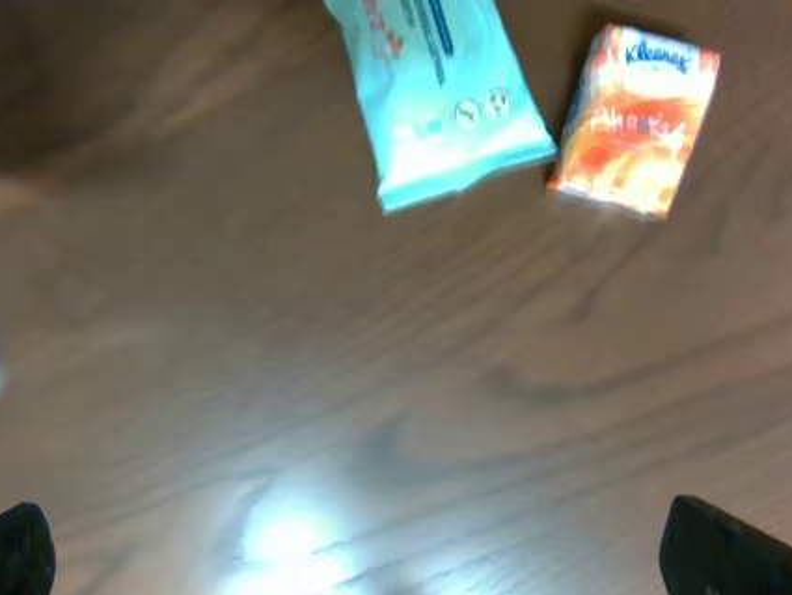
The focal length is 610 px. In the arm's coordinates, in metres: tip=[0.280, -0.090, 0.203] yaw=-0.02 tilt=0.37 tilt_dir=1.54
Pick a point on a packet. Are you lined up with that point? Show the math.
Packet: at (647, 83)
Going straight down, the gripper lands at: (346, 375)
Offset right in the image ≈ 0.133 m
Offset up in the image ≈ 0.136 m
Image right, in the arm's axes = (cos(yaw), sin(yaw)) = (cos(-0.02), sin(-0.02)) = (1.000, -0.020)
Image up, in the arm's axes = (-sin(yaw), cos(yaw)) = (0.020, 1.000)
Move = offset right × image right + offset up × image up = 0.133 × (1.000, -0.020) + 0.136 × (0.020, 1.000) = (0.136, 0.133) m
New position = tip + move = (0.280, -0.090) + (0.136, 0.133) = (0.416, 0.043) m
Distance to move = √(0.136² + 0.133²) = 0.190 m
Lined up (within 0.02 m)? 0.190 ≥ 0.02, so no
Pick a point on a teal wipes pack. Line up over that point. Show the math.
Teal wipes pack: at (453, 122)
Going straight down, the gripper lands at: (346, 375)
Offset right in the image ≈ 0.048 m
Offset up in the image ≈ 0.120 m
Image right, in the arm's axes = (cos(yaw), sin(yaw)) = (cos(-0.02), sin(-0.02)) = (1.000, -0.020)
Image up, in the arm's axes = (-sin(yaw), cos(yaw)) = (0.020, 1.000)
Move = offset right × image right + offset up × image up = 0.048 × (1.000, -0.020) + 0.120 × (0.020, 1.000) = (0.050, 0.119) m
New position = tip + move = (0.280, -0.090) + (0.050, 0.119) = (0.330, 0.029) m
Distance to move = √(0.050² + 0.119²) = 0.129 m
Lined up already (within 0.02 m)? 0.129 ≥ 0.02, so no
